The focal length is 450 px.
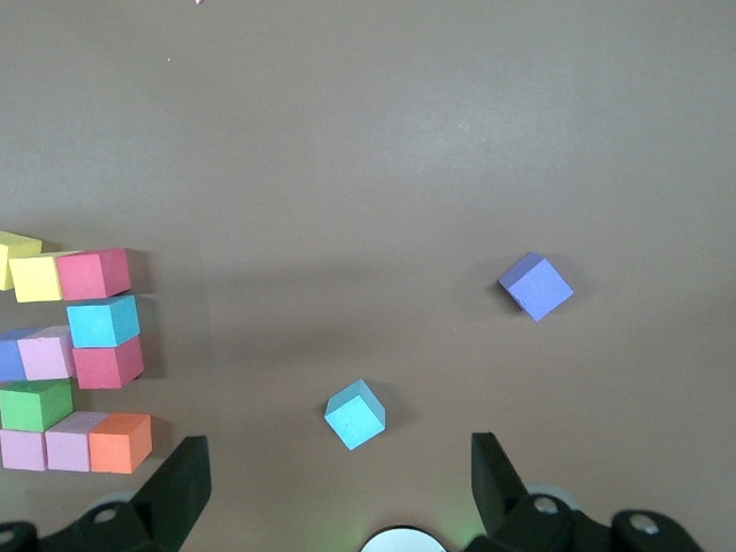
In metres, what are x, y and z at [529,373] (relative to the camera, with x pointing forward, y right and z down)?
(0.638, 0.229, 0.137)

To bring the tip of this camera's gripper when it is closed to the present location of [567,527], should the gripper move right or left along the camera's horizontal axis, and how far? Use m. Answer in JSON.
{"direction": "right", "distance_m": 0.054}

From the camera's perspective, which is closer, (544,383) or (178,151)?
(178,151)

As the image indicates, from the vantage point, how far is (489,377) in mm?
642

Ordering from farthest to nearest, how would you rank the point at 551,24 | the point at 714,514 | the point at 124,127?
the point at 714,514
the point at 124,127
the point at 551,24

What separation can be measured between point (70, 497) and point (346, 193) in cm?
66.8

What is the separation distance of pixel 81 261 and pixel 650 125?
762 mm

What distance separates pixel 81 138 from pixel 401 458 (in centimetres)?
64.7

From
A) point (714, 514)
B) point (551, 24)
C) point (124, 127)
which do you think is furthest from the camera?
point (714, 514)

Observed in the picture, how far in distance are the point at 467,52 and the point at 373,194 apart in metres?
0.21

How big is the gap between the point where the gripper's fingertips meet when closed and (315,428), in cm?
54.0

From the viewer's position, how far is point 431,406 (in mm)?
656

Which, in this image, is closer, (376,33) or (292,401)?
(376,33)

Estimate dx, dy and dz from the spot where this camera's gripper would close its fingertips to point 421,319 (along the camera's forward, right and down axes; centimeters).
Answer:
(46.6, 8.3, -0.2)

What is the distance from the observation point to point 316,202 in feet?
1.98

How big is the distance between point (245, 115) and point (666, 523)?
605 millimetres

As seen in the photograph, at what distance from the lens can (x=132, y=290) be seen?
643 millimetres

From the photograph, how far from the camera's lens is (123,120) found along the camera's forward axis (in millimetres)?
596

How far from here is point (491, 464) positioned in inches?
4.97

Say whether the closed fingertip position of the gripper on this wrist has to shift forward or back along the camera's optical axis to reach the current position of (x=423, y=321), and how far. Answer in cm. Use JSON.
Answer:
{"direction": "forward", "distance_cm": 46.6}

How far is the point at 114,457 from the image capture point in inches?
24.86

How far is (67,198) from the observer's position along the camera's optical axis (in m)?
0.62

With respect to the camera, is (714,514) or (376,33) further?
(714,514)

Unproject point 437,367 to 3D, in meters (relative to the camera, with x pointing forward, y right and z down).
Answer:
(0.643, 0.097, 0.129)

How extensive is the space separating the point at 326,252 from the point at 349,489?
1.223 feet

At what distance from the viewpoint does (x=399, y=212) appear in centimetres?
60.1

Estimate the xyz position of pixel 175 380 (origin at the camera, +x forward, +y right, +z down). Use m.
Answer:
(0.668, -0.294, 0.154)
